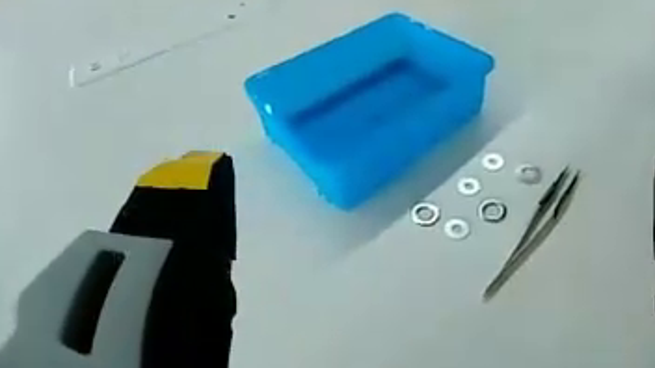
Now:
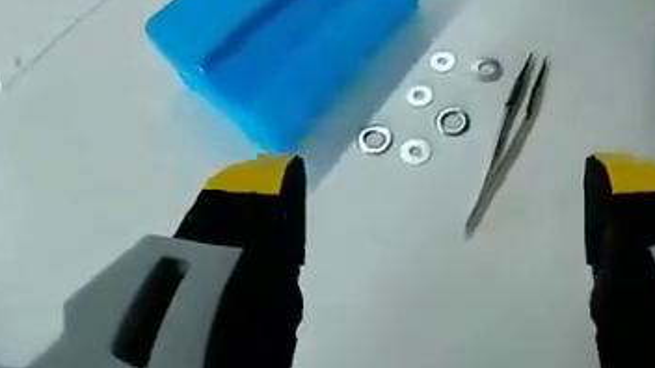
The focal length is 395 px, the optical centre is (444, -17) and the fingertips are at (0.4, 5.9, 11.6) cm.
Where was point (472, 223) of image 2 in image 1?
[490, 291]
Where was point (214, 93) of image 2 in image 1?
[296, 150]
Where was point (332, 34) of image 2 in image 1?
[405, 123]
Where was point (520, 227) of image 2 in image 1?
[534, 300]
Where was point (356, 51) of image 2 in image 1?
[422, 140]
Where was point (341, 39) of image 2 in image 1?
[412, 129]
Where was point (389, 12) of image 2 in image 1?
[456, 114]
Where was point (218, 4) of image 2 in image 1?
[310, 77]
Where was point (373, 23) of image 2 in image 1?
[440, 120]
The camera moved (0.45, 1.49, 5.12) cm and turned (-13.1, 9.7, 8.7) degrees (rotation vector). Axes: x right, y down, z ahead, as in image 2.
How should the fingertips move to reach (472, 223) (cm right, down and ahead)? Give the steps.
Same point in image 1: (490, 291)
Lens distortion: too large to triangulate
Estimated depth ≈ 16.2 cm
Right of the camera ≈ 1.3 cm
Down from the camera ≈ 11.4 cm
Offset = (right, down, depth) - fingertips = (1.3, 11.4, 16.2) - (0.4, 5.9, 11.6) = (0.9, 5.5, 4.6) cm
Between the fingers? no
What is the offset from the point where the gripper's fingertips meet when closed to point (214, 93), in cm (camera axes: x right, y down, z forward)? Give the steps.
Same point in image 1: (296, 150)
Lens distortion: too large to triangulate
Estimated depth ≈ 16.2 cm
Right of the camera ≈ -11.1 cm
Down from the camera ≈ 5.4 cm
Offset = (right, down, depth) - fingertips = (-11.1, 5.4, 16.2) - (0.4, 5.9, 11.6) = (-11.5, -0.5, 4.6) cm
Between the fingers? no
